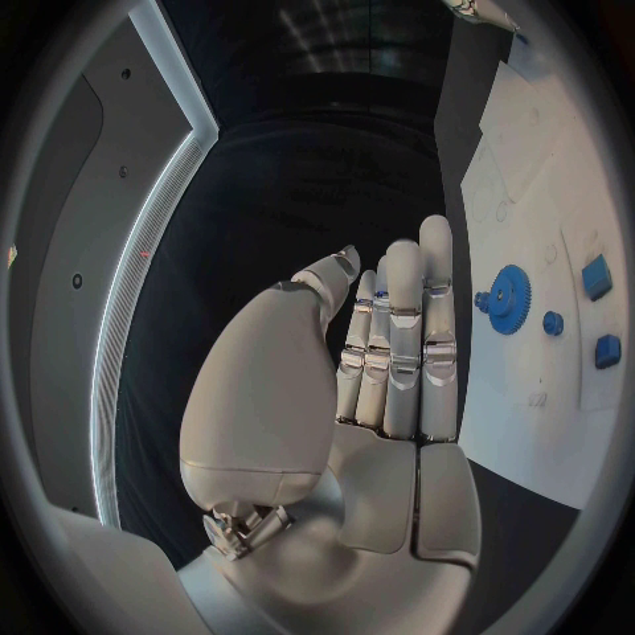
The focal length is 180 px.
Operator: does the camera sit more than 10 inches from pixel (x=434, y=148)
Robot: Yes.
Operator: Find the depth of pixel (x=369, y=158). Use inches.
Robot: Somewhere near 29.4 inches.
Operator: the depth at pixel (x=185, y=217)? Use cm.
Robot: 92.3 centimeters or so.
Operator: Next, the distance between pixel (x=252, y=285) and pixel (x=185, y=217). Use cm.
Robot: 76.7 centimeters
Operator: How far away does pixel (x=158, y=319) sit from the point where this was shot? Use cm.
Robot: Close to 79.1 centimeters.
